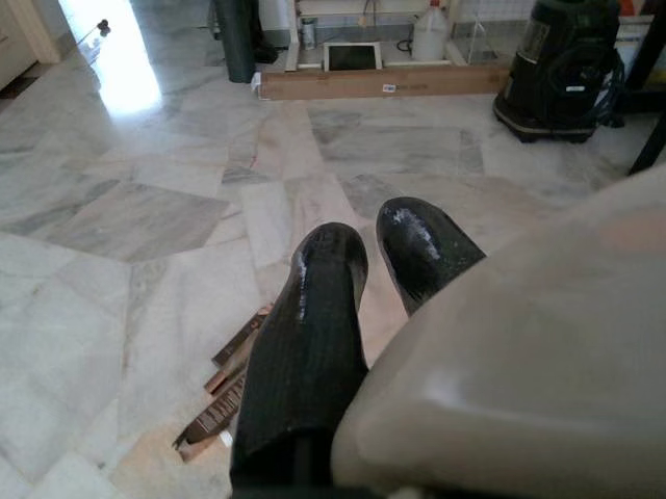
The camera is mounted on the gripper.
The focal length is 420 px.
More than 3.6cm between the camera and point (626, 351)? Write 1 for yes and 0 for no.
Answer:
1
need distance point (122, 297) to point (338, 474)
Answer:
Around 104.4cm, point to point.
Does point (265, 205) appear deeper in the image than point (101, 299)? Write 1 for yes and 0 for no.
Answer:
1
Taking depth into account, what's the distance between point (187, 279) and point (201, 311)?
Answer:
Roughly 10.9cm.
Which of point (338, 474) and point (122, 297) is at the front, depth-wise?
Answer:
Should be point (338, 474).
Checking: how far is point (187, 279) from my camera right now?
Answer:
Roughly 101.0cm.
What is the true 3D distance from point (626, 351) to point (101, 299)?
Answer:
About 109.7cm, straight-line.
